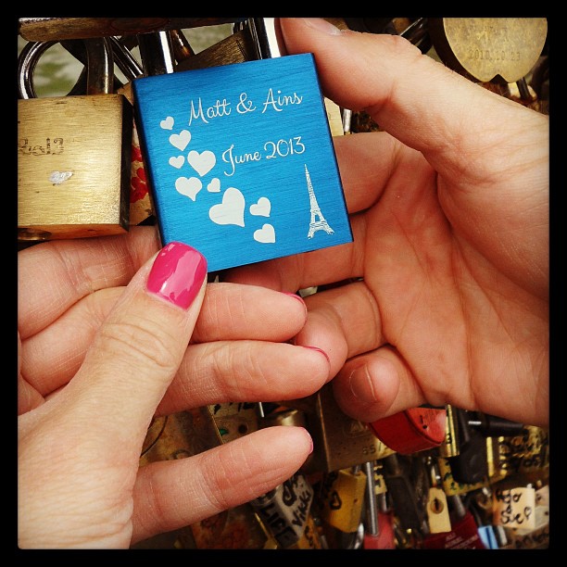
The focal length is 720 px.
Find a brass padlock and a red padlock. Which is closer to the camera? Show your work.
Brass padlock: at (73, 154), depth ≈ 19.7 cm
Red padlock: at (411, 429), depth ≈ 25.8 cm
Depths: 19.7 < 25.8
Closer to the camera: brass padlock
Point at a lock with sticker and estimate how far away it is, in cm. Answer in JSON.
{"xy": [243, 156], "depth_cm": 19.8}
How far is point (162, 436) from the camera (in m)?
0.240
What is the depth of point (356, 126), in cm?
26.8
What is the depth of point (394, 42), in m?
0.209
